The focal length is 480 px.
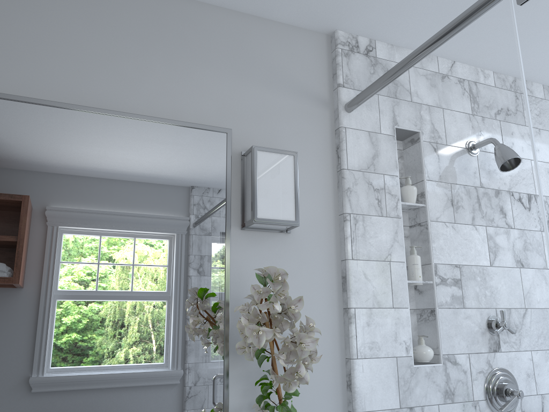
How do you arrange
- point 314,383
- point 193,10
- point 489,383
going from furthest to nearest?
1. point 489,383
2. point 193,10
3. point 314,383

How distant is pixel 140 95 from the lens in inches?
59.0

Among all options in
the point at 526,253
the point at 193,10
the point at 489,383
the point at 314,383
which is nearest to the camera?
the point at 314,383

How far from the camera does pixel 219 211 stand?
149 cm

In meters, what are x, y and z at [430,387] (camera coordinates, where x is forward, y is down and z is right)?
(3.88, 1.48, 1.28)

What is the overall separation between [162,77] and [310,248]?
74cm

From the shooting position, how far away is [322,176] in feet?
5.59

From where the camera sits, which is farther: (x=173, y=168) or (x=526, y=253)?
(x=526, y=253)

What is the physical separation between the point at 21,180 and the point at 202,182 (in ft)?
1.64

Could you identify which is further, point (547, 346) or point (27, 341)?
point (547, 346)

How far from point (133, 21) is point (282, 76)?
21.2 inches

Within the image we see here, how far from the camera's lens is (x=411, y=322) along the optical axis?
174 inches

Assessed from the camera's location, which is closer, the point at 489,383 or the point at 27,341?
the point at 27,341

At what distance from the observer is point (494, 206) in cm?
465

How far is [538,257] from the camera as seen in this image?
4277 mm

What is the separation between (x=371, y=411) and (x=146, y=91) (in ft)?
11.4

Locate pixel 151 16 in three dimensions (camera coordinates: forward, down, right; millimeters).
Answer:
(1575, -626, -408)

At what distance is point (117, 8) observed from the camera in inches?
60.3

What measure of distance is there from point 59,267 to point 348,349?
921 mm

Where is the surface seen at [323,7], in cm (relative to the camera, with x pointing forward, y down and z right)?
(171, -71, 17)

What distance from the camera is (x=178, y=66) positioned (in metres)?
1.57

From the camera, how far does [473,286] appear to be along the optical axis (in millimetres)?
4295

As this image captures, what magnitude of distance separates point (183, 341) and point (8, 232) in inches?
21.6
